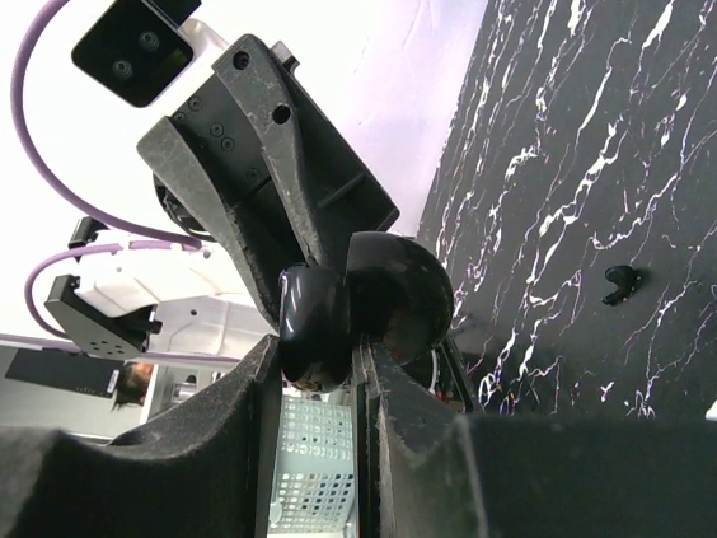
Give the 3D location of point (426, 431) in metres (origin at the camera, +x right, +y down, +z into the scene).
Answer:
(0.010, 0.024, 0.074)

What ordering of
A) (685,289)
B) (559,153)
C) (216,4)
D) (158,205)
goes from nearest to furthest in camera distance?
(685,289) < (559,153) < (216,4) < (158,205)

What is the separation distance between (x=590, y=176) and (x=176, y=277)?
13.14 inches

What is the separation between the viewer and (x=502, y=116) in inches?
22.21

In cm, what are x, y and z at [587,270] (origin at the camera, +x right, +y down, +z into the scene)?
(16.8, 0.1, 36.9)

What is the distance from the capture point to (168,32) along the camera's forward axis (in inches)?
8.88

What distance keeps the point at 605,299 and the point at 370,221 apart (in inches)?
7.94

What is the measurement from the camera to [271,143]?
19.5 cm

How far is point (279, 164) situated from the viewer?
18.9 cm

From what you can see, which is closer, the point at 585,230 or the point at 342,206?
the point at 342,206

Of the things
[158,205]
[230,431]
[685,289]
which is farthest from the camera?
[158,205]

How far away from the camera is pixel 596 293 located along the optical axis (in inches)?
13.97

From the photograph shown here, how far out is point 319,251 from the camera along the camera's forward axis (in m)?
0.16

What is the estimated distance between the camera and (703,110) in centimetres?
29.1

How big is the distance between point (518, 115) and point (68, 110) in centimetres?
62.0

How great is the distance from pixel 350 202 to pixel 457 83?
0.59m

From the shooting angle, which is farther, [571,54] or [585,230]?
[571,54]

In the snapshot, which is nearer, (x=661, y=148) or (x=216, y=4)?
(x=661, y=148)

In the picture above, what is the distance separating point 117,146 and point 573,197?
0.65 meters

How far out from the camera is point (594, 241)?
1.203 ft

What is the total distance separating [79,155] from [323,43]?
1.316 ft

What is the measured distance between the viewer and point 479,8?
0.69 m

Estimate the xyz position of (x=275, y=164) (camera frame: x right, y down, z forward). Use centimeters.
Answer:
(-3.2, -3.9, 19.0)
